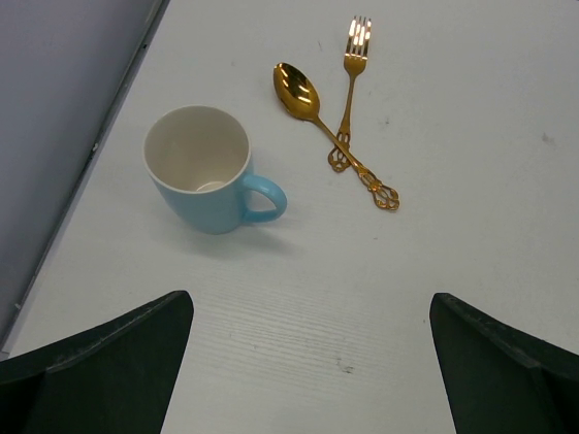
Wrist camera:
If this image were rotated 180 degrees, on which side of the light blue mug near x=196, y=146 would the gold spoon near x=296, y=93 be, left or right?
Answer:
Left
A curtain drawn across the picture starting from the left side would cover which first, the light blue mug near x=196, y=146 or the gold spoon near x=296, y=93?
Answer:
The light blue mug
